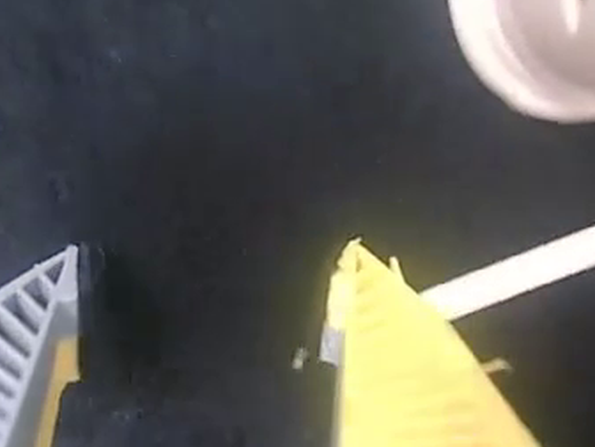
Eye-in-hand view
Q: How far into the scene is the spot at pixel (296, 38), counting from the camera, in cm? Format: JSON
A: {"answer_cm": 12.9}
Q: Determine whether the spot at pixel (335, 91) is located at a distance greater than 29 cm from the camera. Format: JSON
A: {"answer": false}
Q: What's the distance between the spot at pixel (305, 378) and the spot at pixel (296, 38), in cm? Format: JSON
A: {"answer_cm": 5.6}
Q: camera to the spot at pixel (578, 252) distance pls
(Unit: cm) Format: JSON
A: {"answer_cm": 14.2}
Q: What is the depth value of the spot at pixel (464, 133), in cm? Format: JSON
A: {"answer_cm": 13.6}
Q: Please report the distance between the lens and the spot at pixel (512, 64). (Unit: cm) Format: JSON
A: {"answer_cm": 13.2}
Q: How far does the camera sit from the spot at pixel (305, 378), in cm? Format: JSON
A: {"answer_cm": 13.9}
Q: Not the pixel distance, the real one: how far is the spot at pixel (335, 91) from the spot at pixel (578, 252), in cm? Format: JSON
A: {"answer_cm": 4.8}
